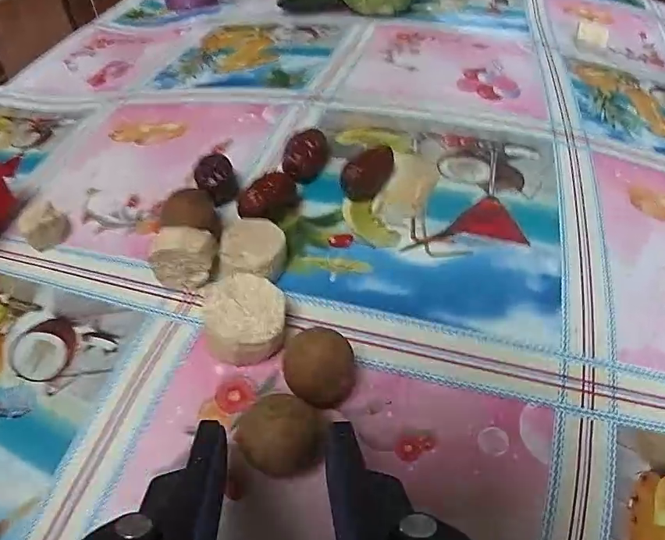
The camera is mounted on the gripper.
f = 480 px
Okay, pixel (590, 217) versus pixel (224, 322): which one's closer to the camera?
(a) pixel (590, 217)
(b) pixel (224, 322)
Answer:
(b)
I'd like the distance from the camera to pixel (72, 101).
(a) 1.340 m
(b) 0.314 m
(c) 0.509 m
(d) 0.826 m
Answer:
(b)
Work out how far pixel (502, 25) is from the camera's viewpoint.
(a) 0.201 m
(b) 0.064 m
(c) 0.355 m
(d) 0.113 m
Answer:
(c)
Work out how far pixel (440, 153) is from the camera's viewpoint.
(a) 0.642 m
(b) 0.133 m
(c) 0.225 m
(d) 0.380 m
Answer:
(c)
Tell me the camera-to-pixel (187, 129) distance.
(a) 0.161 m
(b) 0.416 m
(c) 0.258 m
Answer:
(c)
